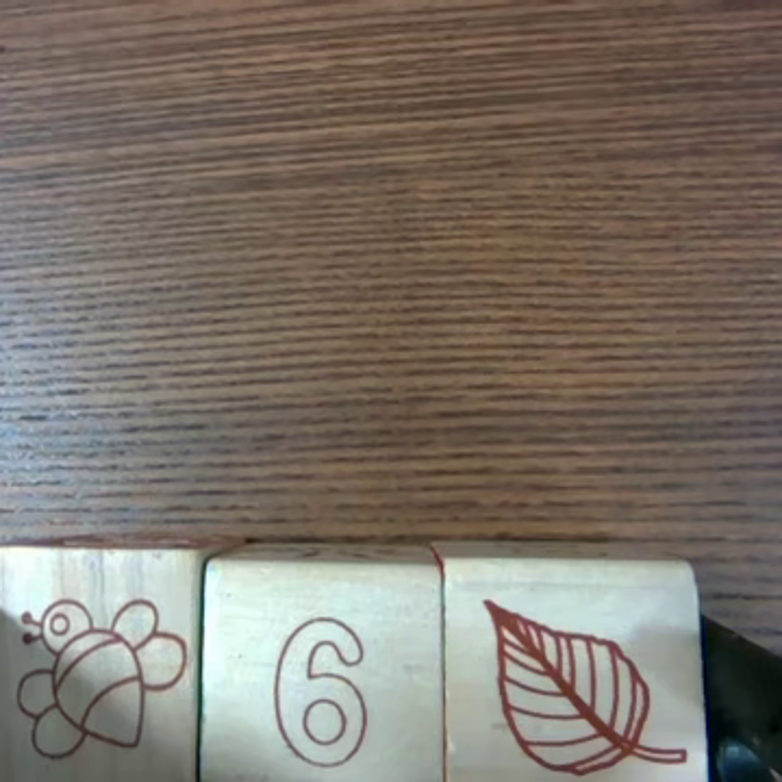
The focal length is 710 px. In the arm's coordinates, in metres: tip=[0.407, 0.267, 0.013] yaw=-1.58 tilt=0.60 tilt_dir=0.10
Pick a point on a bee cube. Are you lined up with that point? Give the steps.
Bee cube: pixel (94, 609)
Where the gripper would land if it went straight down: (319, 647)
Error right in the image ≈ -0.025 m
Error up in the image ≈ 0.007 m
Image right, in the arm's axes = (cos(yaw), sin(yaw)) = (cos(-1.58), sin(-1.58)) = (-0.009, -1.000)
Image up, in the arm's axes = (-sin(yaw), cos(yaw)) = (1.000, -0.009)
Move = error right × image right + error up × image up = -0.025 × (-0.009, -1.000) + 0.007 × (1.000, -0.009) = (0.007, 0.025) m
Goal = tip + move = (0.407, 0.267) + (0.007, 0.025) = (0.414, 0.292) m
Length of the move = √(0.007² + 0.025²) = 0.026 m
Lined up (within 0.02 m)? 0.026 ≥ 0.02, so no
